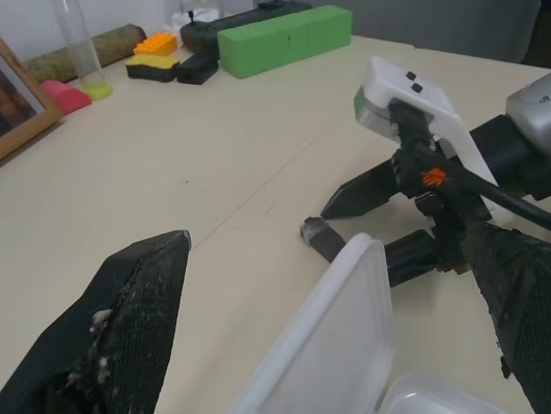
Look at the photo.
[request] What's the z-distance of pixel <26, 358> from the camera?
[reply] 0.060 meters
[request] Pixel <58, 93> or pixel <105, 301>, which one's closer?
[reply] pixel <105, 301>
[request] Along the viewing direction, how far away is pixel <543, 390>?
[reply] 0.069 meters
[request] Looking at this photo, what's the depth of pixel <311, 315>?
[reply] 0.133 meters
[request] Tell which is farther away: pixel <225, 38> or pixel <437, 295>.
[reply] pixel <225, 38>
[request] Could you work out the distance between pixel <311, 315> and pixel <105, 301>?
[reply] 0.080 meters
